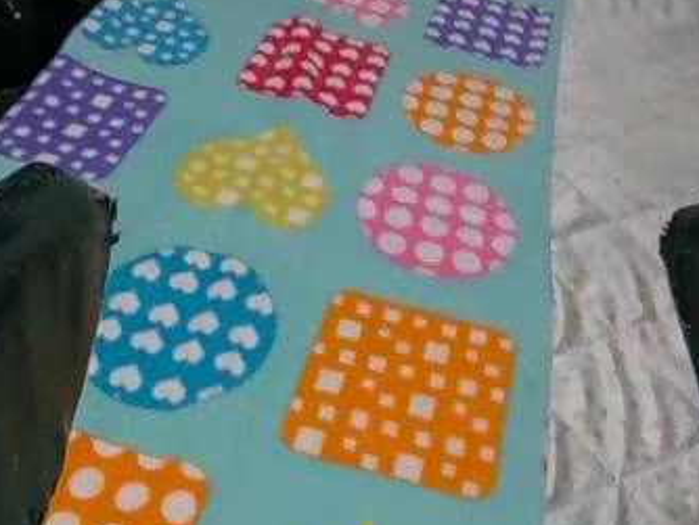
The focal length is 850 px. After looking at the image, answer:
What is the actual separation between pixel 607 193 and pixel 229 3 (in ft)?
1.396

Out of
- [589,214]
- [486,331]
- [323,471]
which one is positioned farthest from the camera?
[589,214]

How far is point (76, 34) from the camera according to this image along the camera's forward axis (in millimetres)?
793

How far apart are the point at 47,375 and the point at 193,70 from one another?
0.738 meters

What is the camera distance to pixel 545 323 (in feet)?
2.093

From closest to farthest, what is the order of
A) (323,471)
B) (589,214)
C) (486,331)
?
(323,471) < (486,331) < (589,214)

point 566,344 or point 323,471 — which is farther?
point 566,344

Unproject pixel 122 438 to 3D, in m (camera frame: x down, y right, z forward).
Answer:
(0.103, -0.135, 0.517)

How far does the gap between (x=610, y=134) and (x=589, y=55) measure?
141 millimetres

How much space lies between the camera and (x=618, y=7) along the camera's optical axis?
1016 mm

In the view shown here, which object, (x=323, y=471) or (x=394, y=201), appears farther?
(x=394, y=201)

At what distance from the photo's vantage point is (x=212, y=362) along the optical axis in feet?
1.856

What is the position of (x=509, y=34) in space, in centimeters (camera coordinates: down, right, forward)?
(-24.8, 17.4, 92.1)

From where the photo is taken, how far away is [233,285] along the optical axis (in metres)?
0.615

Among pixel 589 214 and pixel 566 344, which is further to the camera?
pixel 589 214

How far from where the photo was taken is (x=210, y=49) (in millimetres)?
813

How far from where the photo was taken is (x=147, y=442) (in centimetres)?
51.8

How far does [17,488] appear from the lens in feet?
0.254

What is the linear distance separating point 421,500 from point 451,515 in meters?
0.018

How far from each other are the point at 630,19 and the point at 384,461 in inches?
27.20

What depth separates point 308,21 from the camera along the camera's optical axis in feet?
2.862

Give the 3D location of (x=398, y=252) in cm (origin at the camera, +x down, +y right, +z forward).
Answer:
(-0.9, 3.7, 66.4)

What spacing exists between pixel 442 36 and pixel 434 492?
52.8 centimetres
